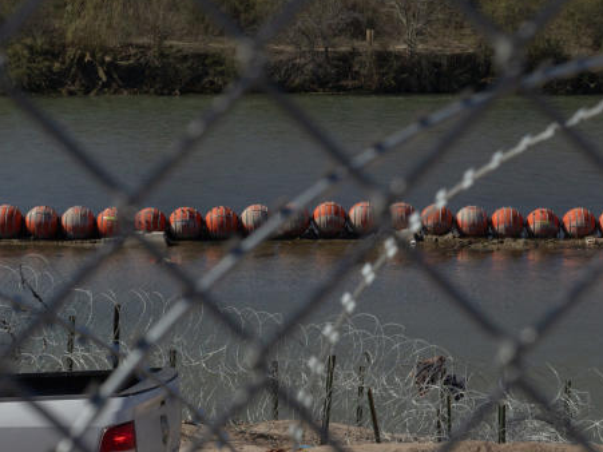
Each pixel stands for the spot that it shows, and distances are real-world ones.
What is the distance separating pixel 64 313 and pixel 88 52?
4008cm

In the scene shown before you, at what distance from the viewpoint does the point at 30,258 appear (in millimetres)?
24791

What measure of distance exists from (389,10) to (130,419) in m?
50.9

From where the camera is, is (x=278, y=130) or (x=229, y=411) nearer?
(x=229, y=411)

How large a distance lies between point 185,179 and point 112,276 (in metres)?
14.6

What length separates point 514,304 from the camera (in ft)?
66.0

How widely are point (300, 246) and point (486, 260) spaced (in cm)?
356

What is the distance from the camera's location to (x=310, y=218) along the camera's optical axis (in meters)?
26.1

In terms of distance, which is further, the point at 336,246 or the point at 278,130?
the point at 278,130

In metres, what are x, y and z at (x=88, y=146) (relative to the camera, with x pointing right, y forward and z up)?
(-6.37, 41.31, 2.39)

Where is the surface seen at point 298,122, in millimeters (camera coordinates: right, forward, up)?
(-3, 1756, 133)

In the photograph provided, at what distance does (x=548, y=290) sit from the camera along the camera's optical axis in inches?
835

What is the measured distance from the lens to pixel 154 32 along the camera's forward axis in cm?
5642

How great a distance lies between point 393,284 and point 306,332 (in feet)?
20.9

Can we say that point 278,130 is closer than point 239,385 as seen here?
No

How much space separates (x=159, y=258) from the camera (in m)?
2.19

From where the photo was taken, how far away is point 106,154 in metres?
40.0

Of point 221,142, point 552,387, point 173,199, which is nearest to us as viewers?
point 552,387

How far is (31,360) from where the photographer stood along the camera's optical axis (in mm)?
13264

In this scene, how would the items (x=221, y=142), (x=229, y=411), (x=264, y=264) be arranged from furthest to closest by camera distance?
(x=221, y=142)
(x=264, y=264)
(x=229, y=411)

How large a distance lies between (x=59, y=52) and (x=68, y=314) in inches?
1580

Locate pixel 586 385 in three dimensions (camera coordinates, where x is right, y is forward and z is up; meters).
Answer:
(3.07, 14.61, -1.73)

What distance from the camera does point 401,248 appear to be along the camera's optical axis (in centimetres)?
205
